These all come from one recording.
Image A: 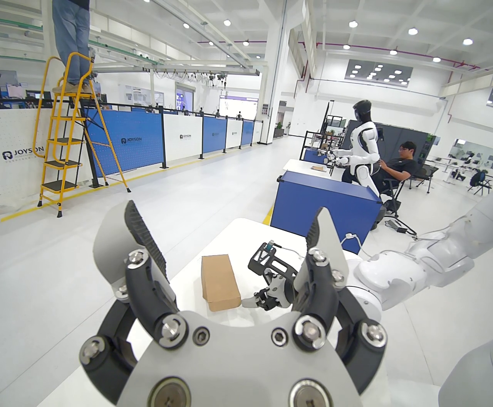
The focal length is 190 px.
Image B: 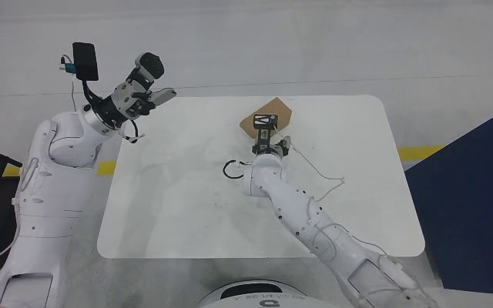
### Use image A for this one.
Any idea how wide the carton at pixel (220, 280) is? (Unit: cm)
8.8

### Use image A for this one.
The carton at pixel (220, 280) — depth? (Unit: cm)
47.6

